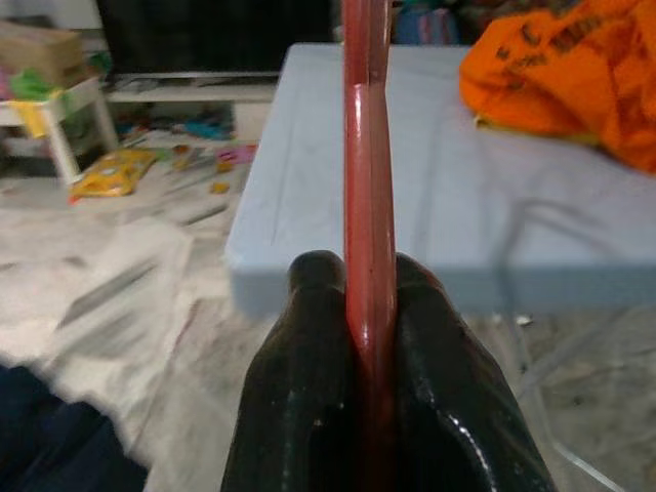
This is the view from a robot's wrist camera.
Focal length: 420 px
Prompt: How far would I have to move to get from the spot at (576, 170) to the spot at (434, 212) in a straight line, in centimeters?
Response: 15.9 cm

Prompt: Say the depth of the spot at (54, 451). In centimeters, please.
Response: 28.4 cm

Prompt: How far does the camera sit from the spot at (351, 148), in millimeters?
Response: 83 mm

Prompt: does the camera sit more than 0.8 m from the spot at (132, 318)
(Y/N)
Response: Y

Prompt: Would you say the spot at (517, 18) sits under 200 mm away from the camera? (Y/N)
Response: N

